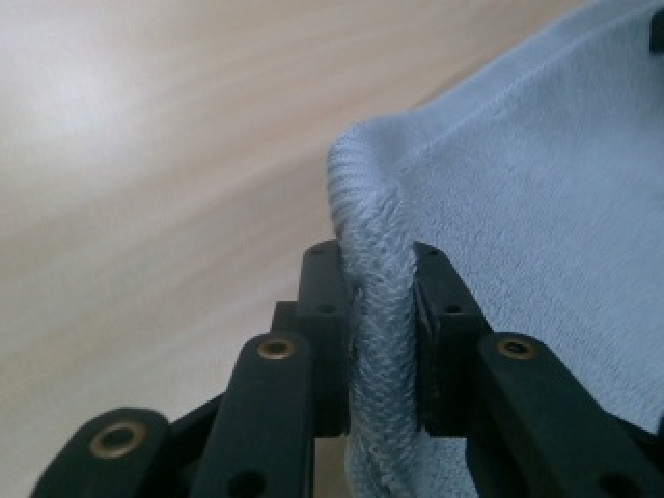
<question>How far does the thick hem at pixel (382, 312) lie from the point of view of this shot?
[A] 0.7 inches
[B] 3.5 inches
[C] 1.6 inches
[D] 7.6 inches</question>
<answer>B</answer>
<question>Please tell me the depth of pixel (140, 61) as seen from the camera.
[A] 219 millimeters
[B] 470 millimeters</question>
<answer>A</answer>
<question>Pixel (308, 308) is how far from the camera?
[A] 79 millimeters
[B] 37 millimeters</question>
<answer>A</answer>
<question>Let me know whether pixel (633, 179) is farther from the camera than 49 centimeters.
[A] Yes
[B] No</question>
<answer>B</answer>
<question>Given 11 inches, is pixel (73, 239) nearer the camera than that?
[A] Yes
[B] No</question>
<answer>A</answer>
